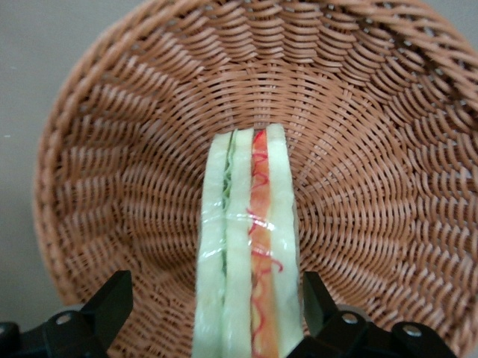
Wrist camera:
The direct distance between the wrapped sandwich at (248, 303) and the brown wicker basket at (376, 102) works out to 15 centimetres.
